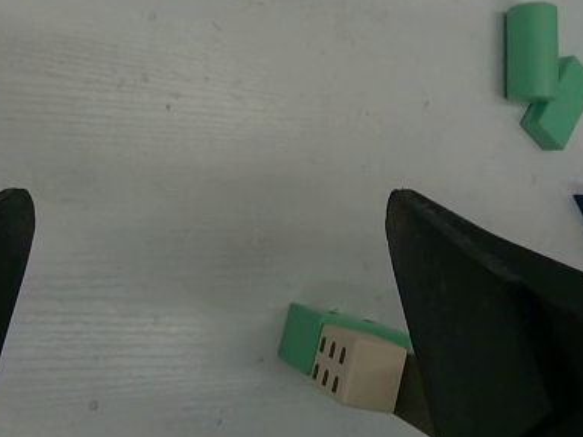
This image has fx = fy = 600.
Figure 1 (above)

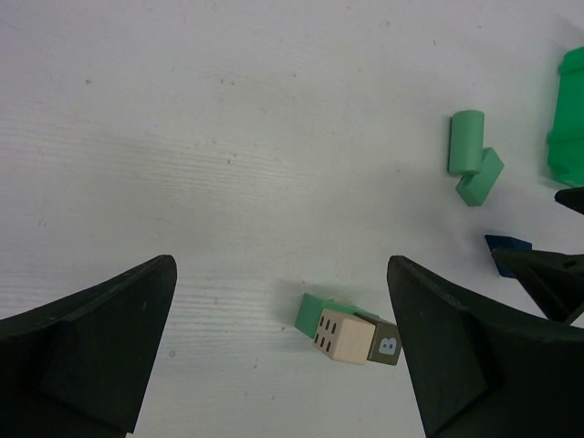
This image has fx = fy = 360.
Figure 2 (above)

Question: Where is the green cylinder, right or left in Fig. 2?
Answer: right

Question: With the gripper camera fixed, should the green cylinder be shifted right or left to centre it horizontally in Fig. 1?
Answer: left

